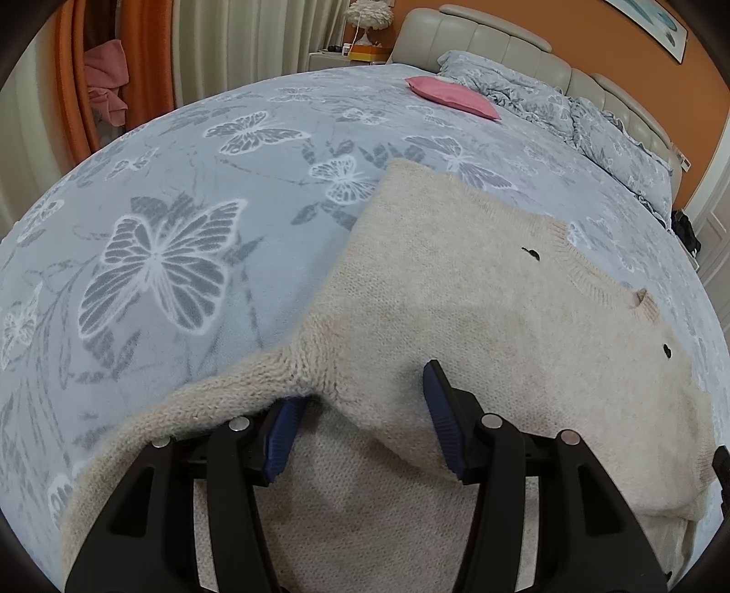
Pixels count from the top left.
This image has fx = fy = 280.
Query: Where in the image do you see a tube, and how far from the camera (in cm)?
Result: no tube in this image
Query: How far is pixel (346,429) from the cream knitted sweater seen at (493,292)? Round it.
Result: 11 cm
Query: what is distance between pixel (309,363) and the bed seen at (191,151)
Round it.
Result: 27 cm
